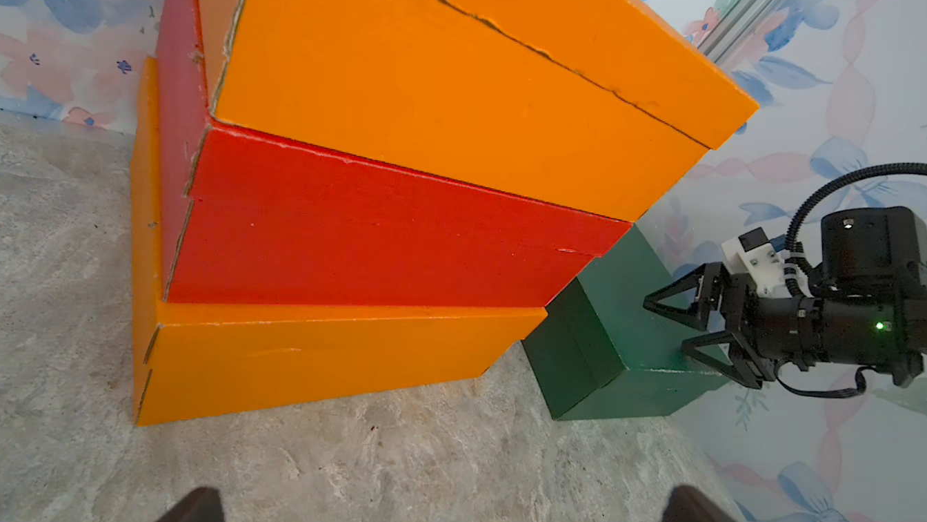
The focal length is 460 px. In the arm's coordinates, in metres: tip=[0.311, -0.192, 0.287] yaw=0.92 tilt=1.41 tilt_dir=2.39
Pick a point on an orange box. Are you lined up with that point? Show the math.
Orange box: pixel (219, 358)
Where the gripper would land if lowered straight down: below the image
Offset right in the image ≈ -0.054 m
Offset up in the image ≈ 0.144 m
Image right, in the arm's axes = (cos(yaw), sin(yaw)) = (cos(0.92), sin(0.92)) = (0.606, 0.796)
Image up, in the arm's axes = (-sin(yaw), cos(yaw)) = (-0.796, 0.606)
Move = offset right × image right + offset up × image up = -0.054 × (0.606, 0.796) + 0.144 × (-0.796, 0.606) = (-0.147, 0.044) m
Goal = tip + move = (0.311, -0.192) + (-0.147, 0.044) = (0.164, -0.148) m
Length of the move = √((-0.147)² + 0.044²) = 0.153 m
Lined up (within 0.02 m)? 0.153 ≥ 0.02, so no
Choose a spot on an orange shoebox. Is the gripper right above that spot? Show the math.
Orange shoebox: pixel (417, 33)
Where the gripper would land if lowered straight down: below the image
Offset right in the image ≈ -0.032 m
Offset up in the image ≈ 0.158 m
Image right, in the arm's axes = (cos(yaw), sin(yaw)) = (cos(0.92), sin(0.92)) = (0.606, 0.796)
Image up, in the arm's axes = (-sin(yaw), cos(yaw)) = (-0.796, 0.606)
Move = offset right × image right + offset up × image up = -0.032 × (0.606, 0.796) + 0.158 × (-0.796, 0.606) = (-0.145, 0.070) m
Goal = tip + move = (0.311, -0.192) + (-0.145, 0.070) = (0.166, -0.122) m
Length of the move = √((-0.145)² + 0.070²) = 0.161 m
Lined up (within 0.02 m)? 0.161 ≥ 0.02, so no
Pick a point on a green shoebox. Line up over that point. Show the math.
Green shoebox: pixel (610, 366)
Where the gripper would land if lowered straight down: below the image
Offset right in the image ≈ 0.303 m
Offset up in the image ≈ 0.266 m
Image right, in the arm's axes = (cos(yaw), sin(yaw)) = (cos(0.92), sin(0.92)) = (0.606, 0.796)
Image up, in the arm's axes = (-sin(yaw), cos(yaw)) = (-0.796, 0.606)
Move = offset right × image right + offset up × image up = 0.303 × (0.606, 0.796) + 0.266 × (-0.796, 0.606) = (-0.028, 0.402) m
Goal = tip + move = (0.311, -0.192) + (-0.028, 0.402) = (0.283, 0.210) m
Length of the move = √((-0.028)² + 0.402²) = 0.403 m
Already lined up (within 0.02 m)? 0.403 ≥ 0.02, so no
